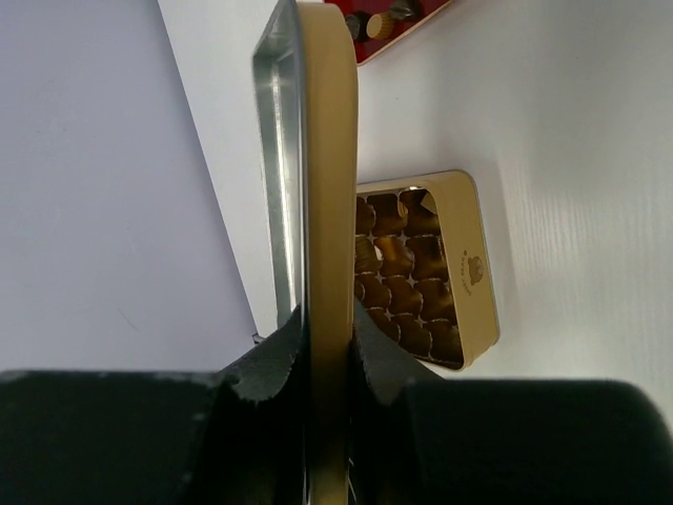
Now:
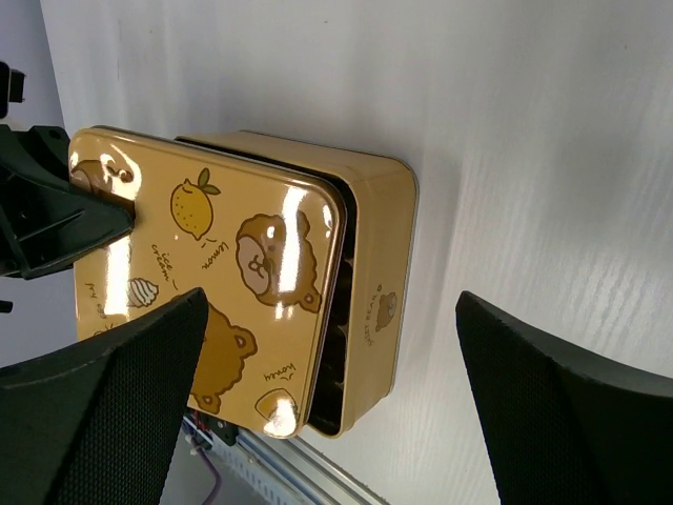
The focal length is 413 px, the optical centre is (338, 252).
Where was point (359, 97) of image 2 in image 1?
[422, 139]
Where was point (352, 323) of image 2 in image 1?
[451, 276]
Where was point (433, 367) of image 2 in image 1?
[522, 307]
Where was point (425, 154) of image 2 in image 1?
[473, 160]
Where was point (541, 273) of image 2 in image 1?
[569, 211]
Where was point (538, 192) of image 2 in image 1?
[550, 160]
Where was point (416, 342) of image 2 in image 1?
[505, 292]
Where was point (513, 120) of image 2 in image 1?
[520, 123]
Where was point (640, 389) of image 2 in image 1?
on the gripper
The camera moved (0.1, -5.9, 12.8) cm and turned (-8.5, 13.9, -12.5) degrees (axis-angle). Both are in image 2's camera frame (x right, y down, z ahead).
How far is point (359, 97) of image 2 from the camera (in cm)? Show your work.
Same point in image 1: (422, 139)
Lens distortion: small
With the camera's turn undone = (422, 139) rotated by (8.5, -13.9, 12.5) degrees = (353, 85)
Disparity in y = 85 - 97 = -12 px
Pixels from centre = 85 - 252 = -167 px
Depth = (focal length * move down - pixels from centre * move ahead) / disparity = (413 * (-5.9) - (-167) * 12.8) / (-12) = (-2436.7 - (-2137.6)) / (-12) = -299.1 / (-12) = 24.9 cm
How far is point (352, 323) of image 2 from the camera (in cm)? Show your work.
Same point in image 1: (451, 276)
Lens distortion: small
With the camera's turn undone = (451, 276) rotated by (8.5, -13.9, 12.5) degrees = (348, 227)
Disparity in y = 227 - 323 = -96 px
Pixels from centre = 227 - 252 = -25 px
Depth = (focal length * move down - pixels from centre * move ahead) / disparity = (413 * (-5.9) - (-25) * 12.8) / (-96) = (-2436.7 - (-320)) / (-96) = -2116.7 / (-96) = 22.0 cm
